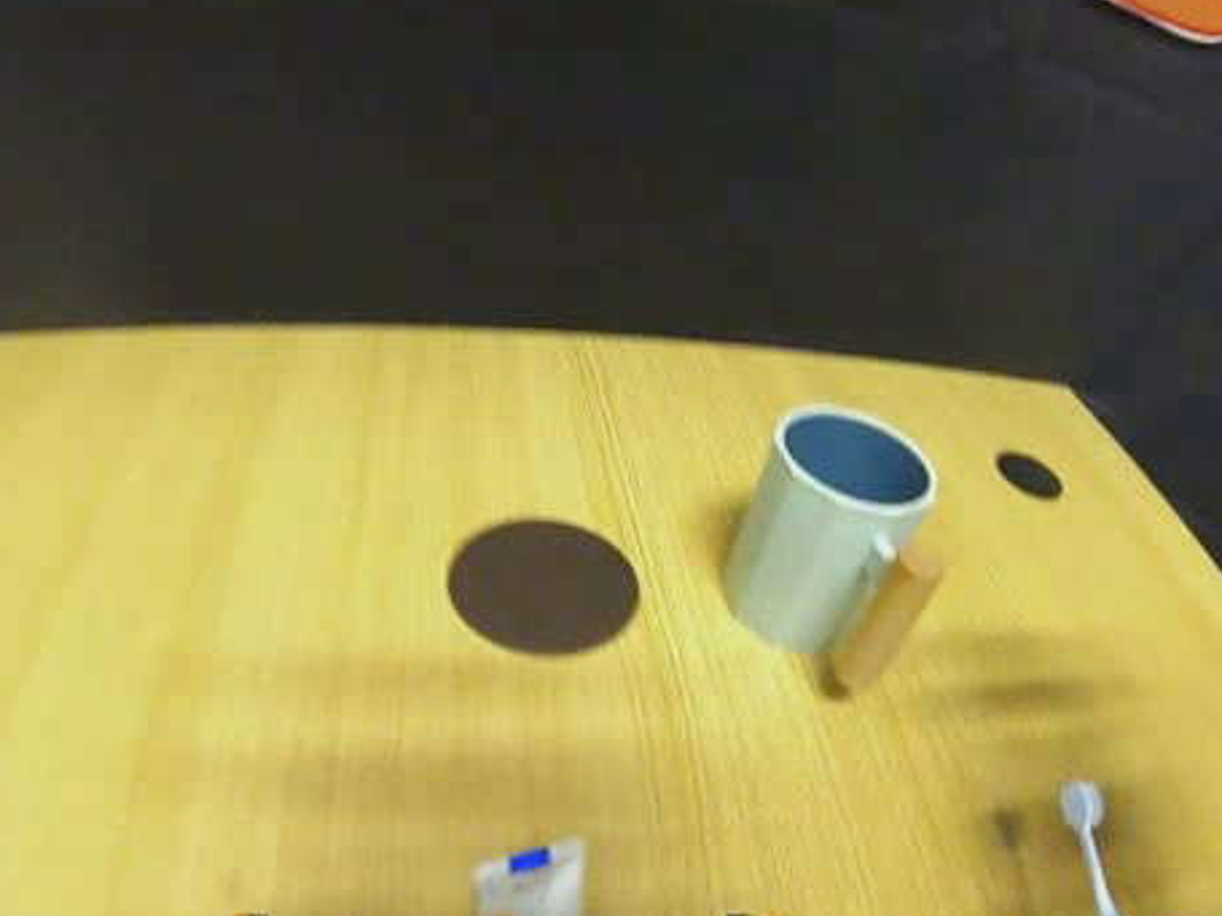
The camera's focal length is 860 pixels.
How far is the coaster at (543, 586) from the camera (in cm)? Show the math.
Actual size ≈ 8.6 cm
Opposite edges: (449, 588), (640, 588)
Size in pixels = 640 - 449 = 191 px
Distance from the camera = focal length · actual size / size in pixels = 860 · 8.6 / 191 = 38.7 cm
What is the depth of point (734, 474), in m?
0.46
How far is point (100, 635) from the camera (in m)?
0.34
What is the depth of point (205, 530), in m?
0.40
